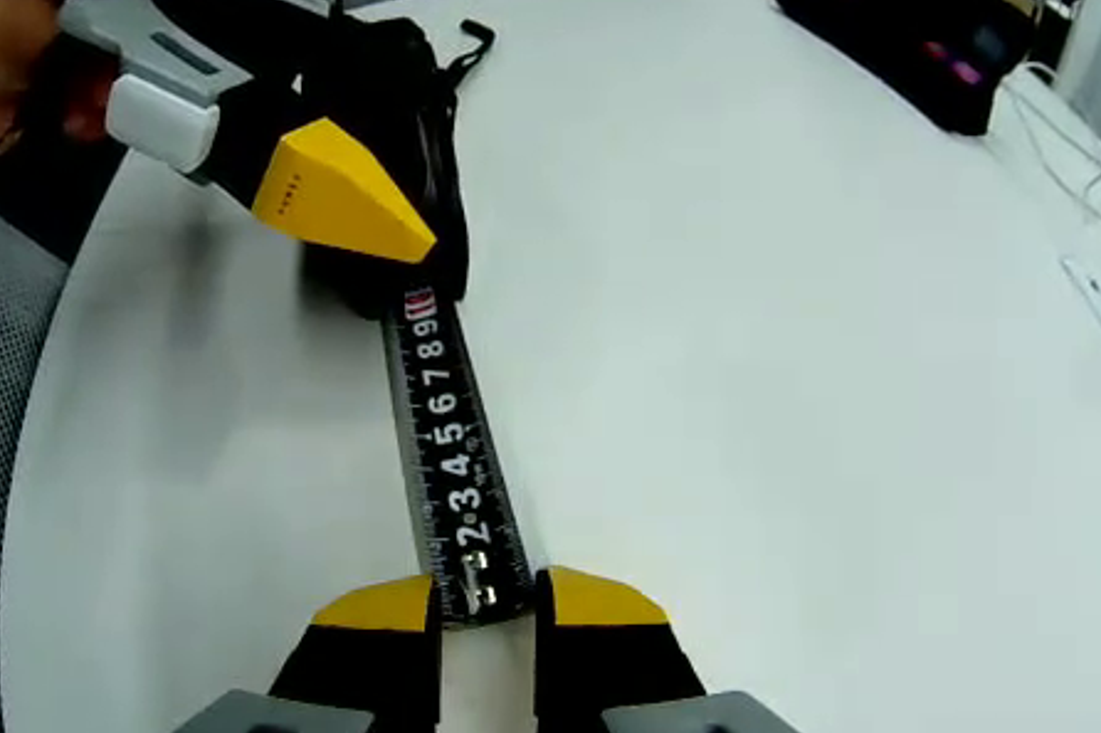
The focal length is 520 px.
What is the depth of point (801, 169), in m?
0.229
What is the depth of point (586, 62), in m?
0.311
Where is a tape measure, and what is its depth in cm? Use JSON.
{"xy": [465, 524], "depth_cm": 11.2}
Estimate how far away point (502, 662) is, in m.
0.116
